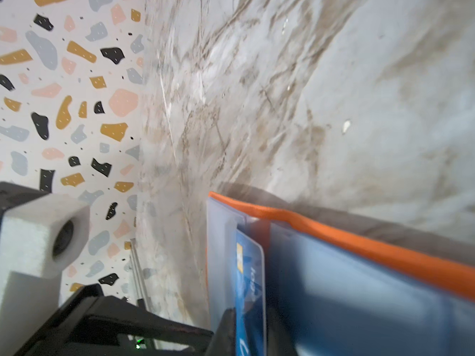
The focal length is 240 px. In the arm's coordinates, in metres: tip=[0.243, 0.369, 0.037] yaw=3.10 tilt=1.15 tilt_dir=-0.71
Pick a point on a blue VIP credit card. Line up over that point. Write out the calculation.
Blue VIP credit card: pixel (250, 296)
Spot straight below the gripper: (249, 321)
Error right in the picture ≈ 0.003 m
Error up in the picture ≈ 0.009 m
Picture right, in the arm's axes = (cos(yaw), sin(yaw)) = (cos(3.10), sin(3.10)) = (-0.999, 0.042)
Picture up, in the arm's axes = (-sin(yaw), cos(yaw)) = (-0.042, -0.999)
Move = error right × picture right + error up × picture up = 0.003 × (-0.999, 0.042) + 0.009 × (-0.042, -0.999) = (-0.003, -0.009) m
Target = tip + move = (0.243, 0.369) + (-0.003, -0.009) = (0.240, 0.360) m
Length of the move = √((-0.003)² + (-0.009)²) = 0.009 m
Lined up before moving (within 0.02 m)? 0.009 < 0.02, so yes
